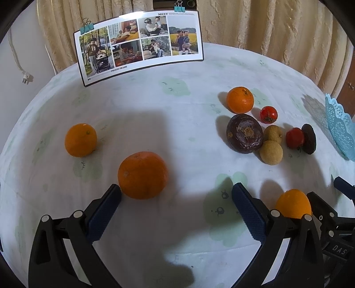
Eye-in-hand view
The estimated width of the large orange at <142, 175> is 3.9 centimeters.
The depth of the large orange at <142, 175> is 8.9 centimeters.
